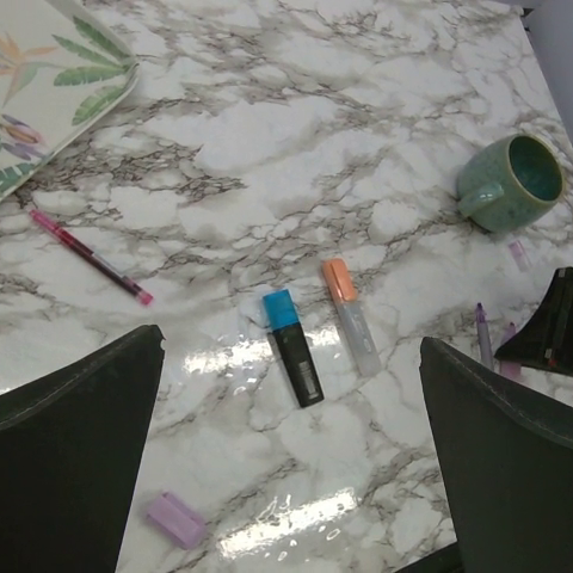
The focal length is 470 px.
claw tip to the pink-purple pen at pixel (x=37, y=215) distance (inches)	12
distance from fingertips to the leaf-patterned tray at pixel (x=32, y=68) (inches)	16
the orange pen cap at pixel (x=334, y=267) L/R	right
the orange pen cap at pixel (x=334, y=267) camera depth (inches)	18
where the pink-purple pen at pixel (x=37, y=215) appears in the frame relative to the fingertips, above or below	above
